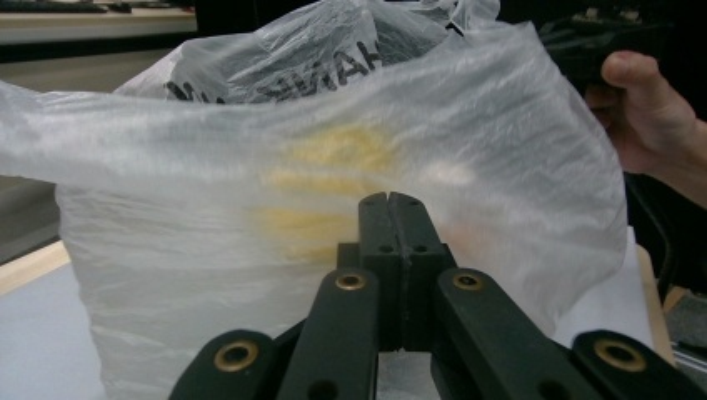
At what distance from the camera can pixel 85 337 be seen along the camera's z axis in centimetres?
28.3

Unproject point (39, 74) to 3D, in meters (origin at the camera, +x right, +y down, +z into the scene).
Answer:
(-0.408, -0.164, 0.466)

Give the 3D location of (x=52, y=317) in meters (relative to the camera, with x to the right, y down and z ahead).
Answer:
(-0.248, 0.097, 0.295)

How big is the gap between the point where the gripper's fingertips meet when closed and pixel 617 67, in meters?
0.223

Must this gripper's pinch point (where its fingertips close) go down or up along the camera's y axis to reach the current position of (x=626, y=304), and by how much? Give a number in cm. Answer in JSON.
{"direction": "down", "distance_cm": 10.0}

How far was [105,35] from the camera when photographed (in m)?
0.499

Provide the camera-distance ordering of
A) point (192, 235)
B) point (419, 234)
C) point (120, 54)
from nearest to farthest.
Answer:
point (419, 234) < point (192, 235) < point (120, 54)

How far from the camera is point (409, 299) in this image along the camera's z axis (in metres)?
0.079

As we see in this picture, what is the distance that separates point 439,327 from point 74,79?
61.7 centimetres

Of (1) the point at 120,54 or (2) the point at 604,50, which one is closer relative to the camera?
(2) the point at 604,50

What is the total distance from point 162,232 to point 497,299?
12.7 centimetres

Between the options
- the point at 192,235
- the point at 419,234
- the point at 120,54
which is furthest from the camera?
the point at 120,54

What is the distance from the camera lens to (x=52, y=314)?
0.979 feet

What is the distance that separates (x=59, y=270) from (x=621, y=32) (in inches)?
19.58

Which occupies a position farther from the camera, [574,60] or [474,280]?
[574,60]

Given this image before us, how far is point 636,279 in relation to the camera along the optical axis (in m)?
0.406

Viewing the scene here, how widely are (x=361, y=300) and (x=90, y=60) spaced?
60.8 cm

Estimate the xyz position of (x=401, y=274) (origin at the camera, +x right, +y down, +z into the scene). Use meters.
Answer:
(0.011, 0.017, 0.082)

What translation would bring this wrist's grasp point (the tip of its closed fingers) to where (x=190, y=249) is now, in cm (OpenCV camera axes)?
(-7.4, 1.2, 3.0)

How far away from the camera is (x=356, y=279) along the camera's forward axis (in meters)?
0.074

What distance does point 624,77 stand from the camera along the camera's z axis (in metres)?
0.236

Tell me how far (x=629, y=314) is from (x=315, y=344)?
0.424 m

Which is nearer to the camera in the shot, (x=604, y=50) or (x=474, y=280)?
(x=474, y=280)

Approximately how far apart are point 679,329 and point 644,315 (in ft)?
3.667

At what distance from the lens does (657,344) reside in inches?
12.99

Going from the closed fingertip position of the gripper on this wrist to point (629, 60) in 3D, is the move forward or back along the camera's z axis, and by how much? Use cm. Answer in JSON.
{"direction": "forward", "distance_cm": 11.9}

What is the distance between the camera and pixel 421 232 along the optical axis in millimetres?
89
